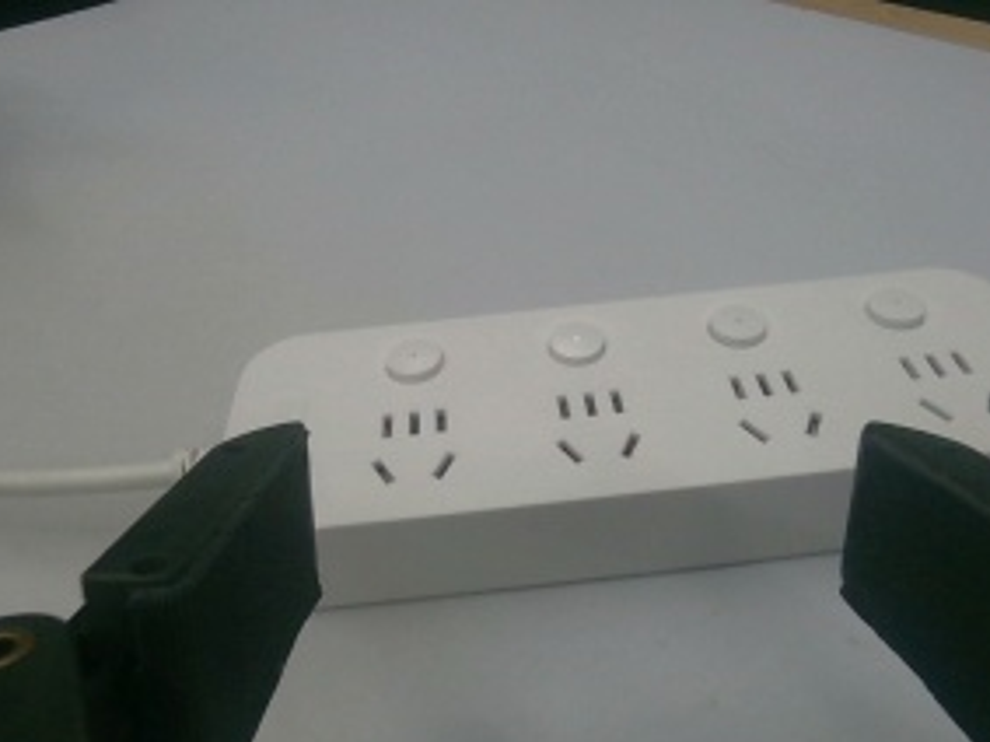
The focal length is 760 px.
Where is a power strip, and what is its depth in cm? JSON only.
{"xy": [606, 439], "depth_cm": 16.7}
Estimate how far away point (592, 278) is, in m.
0.264
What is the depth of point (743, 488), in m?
0.159
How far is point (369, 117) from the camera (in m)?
0.370
